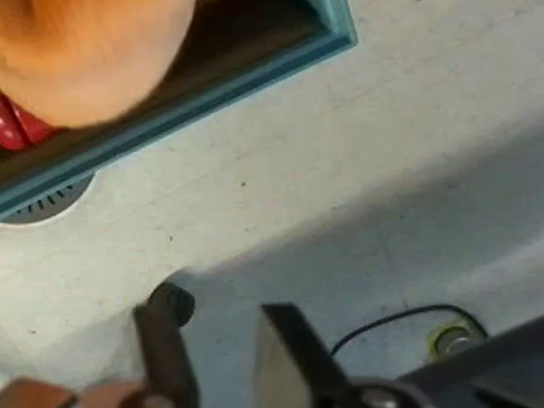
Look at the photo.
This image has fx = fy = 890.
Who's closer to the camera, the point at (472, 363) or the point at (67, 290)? The point at (472, 363).
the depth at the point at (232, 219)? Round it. Approx. 1.4 meters.
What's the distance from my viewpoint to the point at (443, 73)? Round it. Approx. 1.4 meters.
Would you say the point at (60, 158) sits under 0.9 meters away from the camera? Yes.
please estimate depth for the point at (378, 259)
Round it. Approx. 1.5 meters.
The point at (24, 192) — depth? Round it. Approx. 0.5 meters.
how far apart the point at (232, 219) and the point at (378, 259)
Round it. Approx. 0.3 meters.
